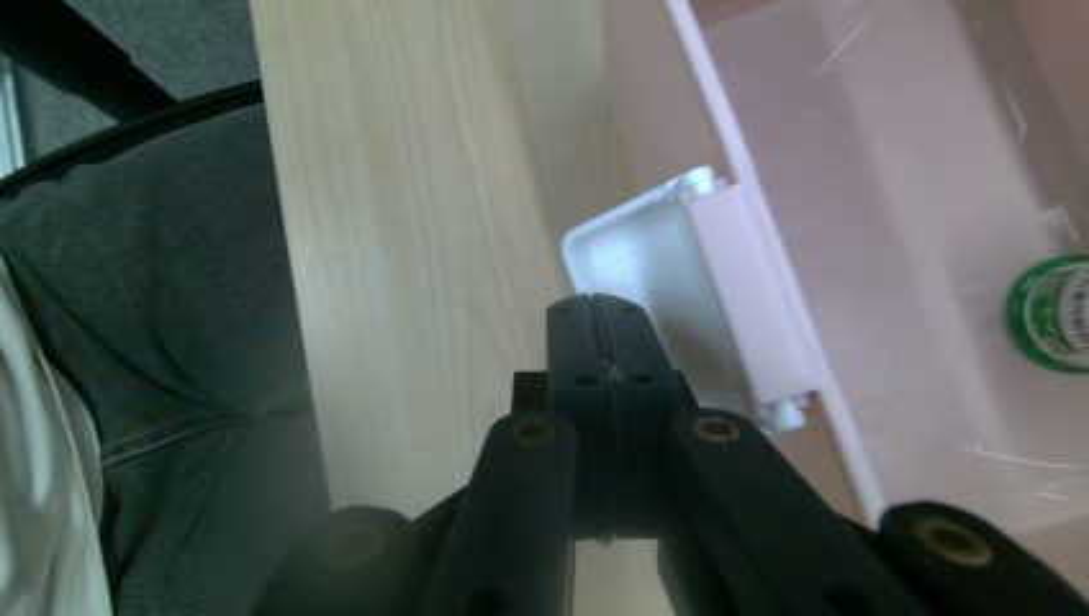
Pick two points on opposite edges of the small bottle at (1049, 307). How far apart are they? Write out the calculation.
Actual size ≈ 3.5 cm
Edge pixels: (1049, 260), (1049, 365)
Apparent size = 365 - 260 = 105 px
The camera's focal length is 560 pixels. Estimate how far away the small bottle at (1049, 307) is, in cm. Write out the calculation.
Depth = focal length × actual size / apparent size = 560 × 3.5 / 105 = 18.7 cm
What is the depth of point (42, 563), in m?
0.268
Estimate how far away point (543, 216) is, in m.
0.218
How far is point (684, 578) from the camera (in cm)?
7.0
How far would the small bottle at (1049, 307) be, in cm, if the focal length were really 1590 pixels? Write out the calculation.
Depth = focal length × actual size / apparent size = 1590 × 3.5 / 105 = 53.0 cm
